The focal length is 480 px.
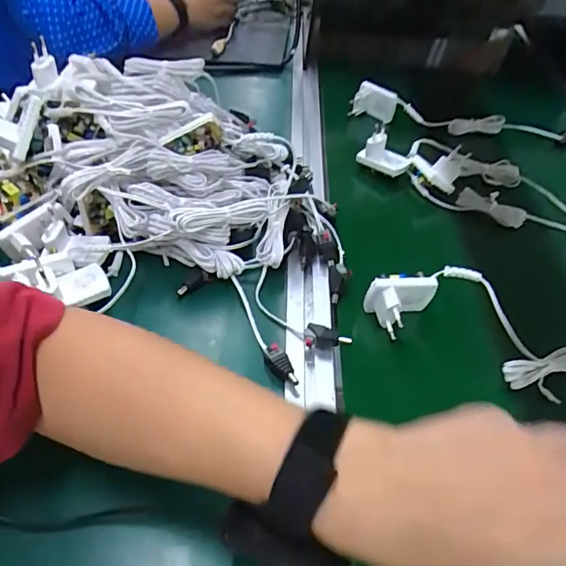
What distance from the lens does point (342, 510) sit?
20.4 cm

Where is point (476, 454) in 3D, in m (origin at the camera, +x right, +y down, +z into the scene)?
(0.087, 0.078, 0.214)

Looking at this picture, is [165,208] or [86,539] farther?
[165,208]

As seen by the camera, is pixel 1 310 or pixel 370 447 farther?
pixel 1 310

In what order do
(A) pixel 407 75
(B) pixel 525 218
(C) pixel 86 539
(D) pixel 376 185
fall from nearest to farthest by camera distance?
1. (C) pixel 86 539
2. (B) pixel 525 218
3. (D) pixel 376 185
4. (A) pixel 407 75

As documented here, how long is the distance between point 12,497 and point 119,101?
37.4 centimetres

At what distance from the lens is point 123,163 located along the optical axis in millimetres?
435

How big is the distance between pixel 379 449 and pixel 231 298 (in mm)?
249

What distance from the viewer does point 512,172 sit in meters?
0.629

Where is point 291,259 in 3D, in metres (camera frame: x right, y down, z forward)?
(0.007, -0.022, 0.488)

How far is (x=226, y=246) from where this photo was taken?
0.448 m

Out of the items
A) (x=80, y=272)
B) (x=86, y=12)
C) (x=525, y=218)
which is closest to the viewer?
(x=80, y=272)

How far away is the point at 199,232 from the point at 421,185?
11.85 inches

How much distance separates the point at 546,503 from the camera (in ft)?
0.675

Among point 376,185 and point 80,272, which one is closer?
point 80,272

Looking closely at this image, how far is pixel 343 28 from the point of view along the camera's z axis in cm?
100.1

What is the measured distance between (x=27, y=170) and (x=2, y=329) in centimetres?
26.8

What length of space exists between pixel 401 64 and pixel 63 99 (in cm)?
87.2

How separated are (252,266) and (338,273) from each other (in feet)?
0.266

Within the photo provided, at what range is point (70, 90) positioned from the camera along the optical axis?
17.74 inches

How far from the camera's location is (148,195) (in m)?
0.423

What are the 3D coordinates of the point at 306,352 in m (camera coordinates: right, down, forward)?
(0.020, 0.061, 0.408)

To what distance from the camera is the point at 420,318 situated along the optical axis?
0.455 metres
